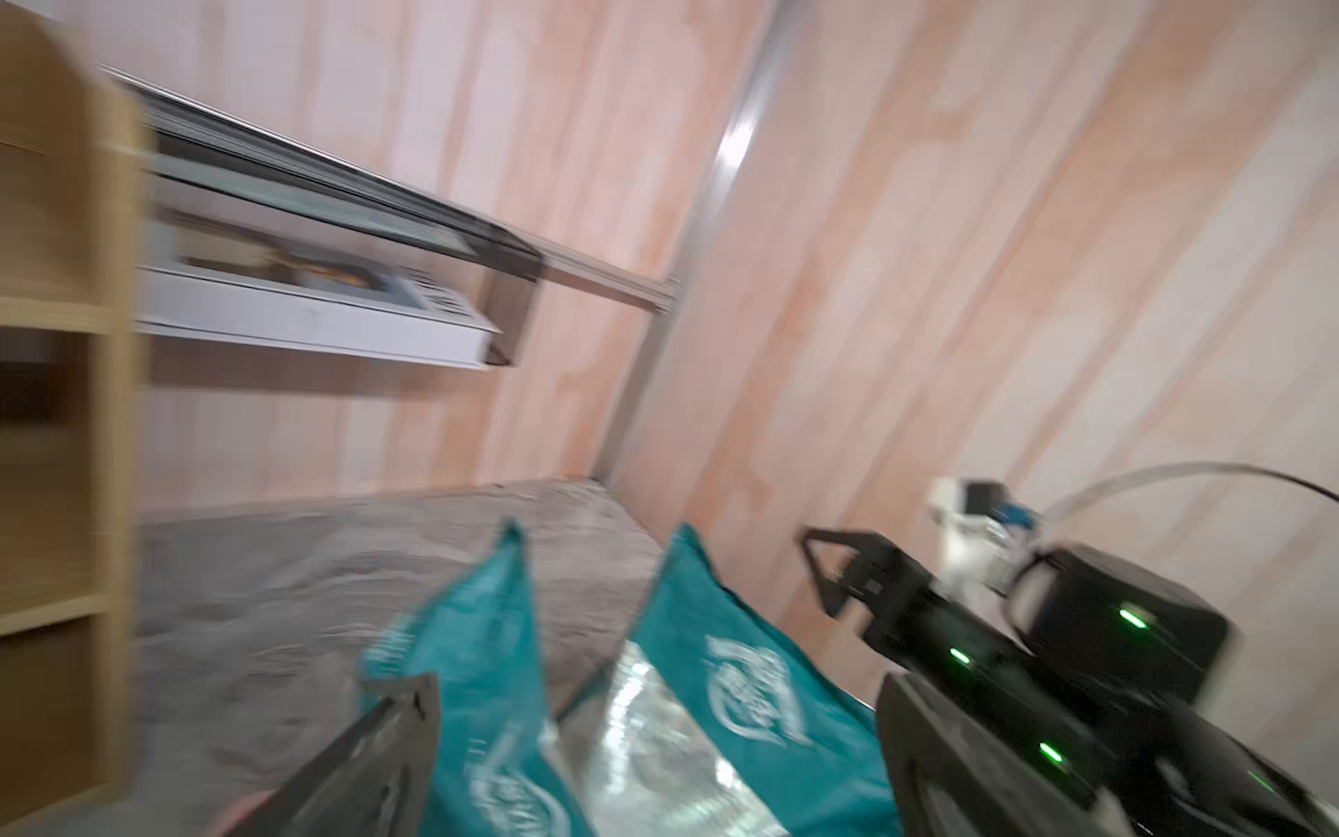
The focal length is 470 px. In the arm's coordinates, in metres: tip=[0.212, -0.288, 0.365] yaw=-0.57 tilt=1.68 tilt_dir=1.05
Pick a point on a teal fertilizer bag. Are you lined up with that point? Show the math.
Teal fertilizer bag: pixel (731, 696)
Going straight down, the gripper lands: below the image
Error right in the image ≈ 0.110 m
Error up in the image ≈ 0.158 m
Image right, in the arm's axes = (cos(yaw), sin(yaw)) = (cos(-0.57), sin(-0.57)) = (0.842, -0.540)
Image up, in the arm's axes = (-sin(yaw), cos(yaw)) = (0.540, 0.842)
Move = error right * image right + error up * image up = 0.110 * (0.842, -0.540) + 0.158 * (0.540, 0.842) = (0.178, 0.074) m
Goal = tip + move = (0.212, -0.288) + (0.178, 0.074) = (0.390, -0.214) m
Distance to move = sqrt(0.178^2 + 0.074^2) = 0.193 m
Lined up (within 0.02 m)? 0.193 >= 0.02, so no
